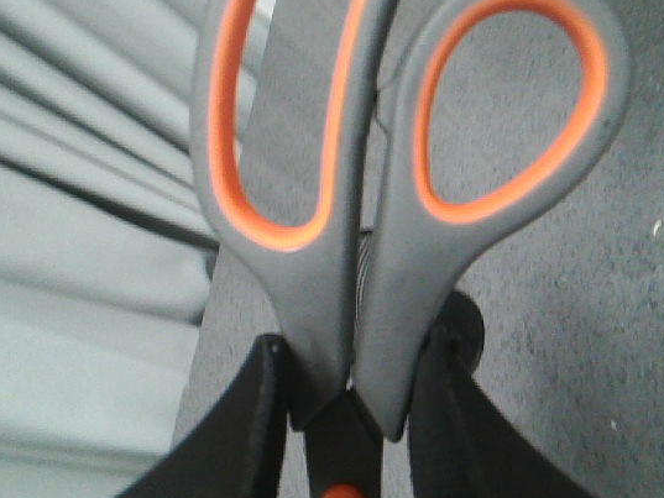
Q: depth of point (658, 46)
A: 16.7 in
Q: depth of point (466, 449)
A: 3.1 in
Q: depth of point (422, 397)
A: 4.0 in
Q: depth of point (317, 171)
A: 25.6 in
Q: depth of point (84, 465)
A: 21.9 in
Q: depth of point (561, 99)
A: 18.3 in
